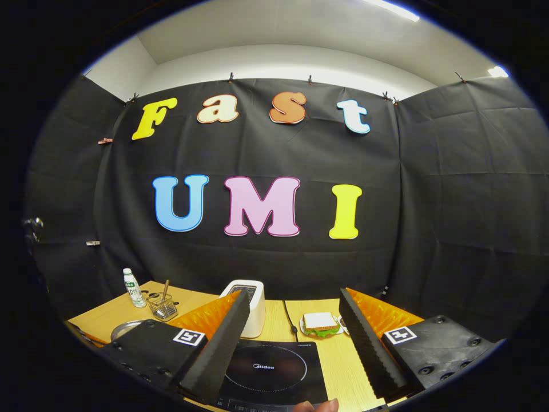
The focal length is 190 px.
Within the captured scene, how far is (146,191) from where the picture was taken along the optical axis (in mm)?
873

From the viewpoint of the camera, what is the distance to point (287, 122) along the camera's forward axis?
939mm

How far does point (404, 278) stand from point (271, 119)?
129.1cm

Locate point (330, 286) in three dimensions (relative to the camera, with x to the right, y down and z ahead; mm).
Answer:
(296, 503, 892)

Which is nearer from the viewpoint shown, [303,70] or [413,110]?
[413,110]

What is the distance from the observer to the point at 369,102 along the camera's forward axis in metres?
0.970

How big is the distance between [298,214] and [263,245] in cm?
24.4

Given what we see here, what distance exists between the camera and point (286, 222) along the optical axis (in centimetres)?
91.1

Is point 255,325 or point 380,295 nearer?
point 255,325

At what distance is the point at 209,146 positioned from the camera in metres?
0.919

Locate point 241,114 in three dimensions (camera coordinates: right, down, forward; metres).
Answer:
(-0.203, -0.592, 0.928)

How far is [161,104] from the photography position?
34.13 inches

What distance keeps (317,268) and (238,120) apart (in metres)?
1.013

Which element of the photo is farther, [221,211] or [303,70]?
[303,70]

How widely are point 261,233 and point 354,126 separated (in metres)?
0.876

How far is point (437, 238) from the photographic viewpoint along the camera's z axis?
658 mm

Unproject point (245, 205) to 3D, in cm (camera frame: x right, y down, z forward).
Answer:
(-14.3, -0.5, 91.2)

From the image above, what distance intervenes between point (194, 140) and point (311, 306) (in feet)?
3.654

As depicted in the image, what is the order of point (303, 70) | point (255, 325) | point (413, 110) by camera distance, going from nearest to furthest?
point (255, 325), point (413, 110), point (303, 70)

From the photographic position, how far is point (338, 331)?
0.444 metres

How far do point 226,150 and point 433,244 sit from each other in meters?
1.232

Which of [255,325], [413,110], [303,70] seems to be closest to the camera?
[255,325]

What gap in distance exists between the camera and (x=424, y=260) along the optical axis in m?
0.705
